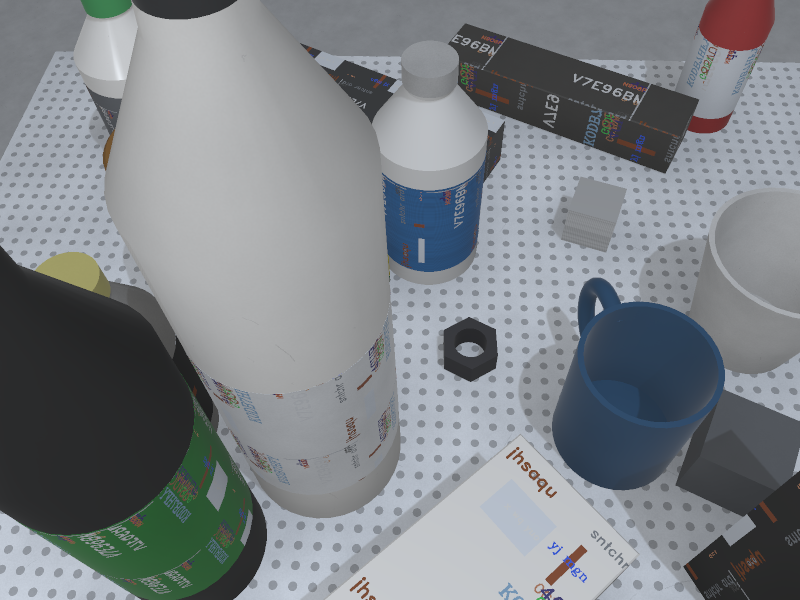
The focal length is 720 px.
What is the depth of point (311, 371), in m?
0.263
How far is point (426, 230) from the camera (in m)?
0.437
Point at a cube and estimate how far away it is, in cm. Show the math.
Location: (593, 214)
Opposite edges: (583, 245), (602, 183)
Size in pixels = √((602 - 583)² + (245 - 183)²) = 65 px
Real size ≈ 4.3 cm
Depth = focal length · real size / size in pixels = 720 · 4.3 / 65 = 47.6 cm
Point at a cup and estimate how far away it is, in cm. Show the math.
Location: (763, 270)
Opposite edges: (744, 192), (744, 373)
Size in pixels = 373 - 192 = 181 px
Real size ≈ 10.9 cm
Depth = focal length · real size / size in pixels = 720 · 10.9 / 181 = 43.4 cm
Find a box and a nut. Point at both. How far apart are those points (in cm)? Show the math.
Box: pixel (573, 97), depth ≈ 52.9 cm
Nut: pixel (473, 335), depth ≈ 45.2 cm
Gap across the image ≈ 18.9 cm
Depth gap = 52.9 - 45.2 = 7.7 cm
Total distance = √(gap across the image² + depth gap²) = √(18.9² + 7.7²) = 20.4 cm
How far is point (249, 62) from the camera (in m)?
0.183
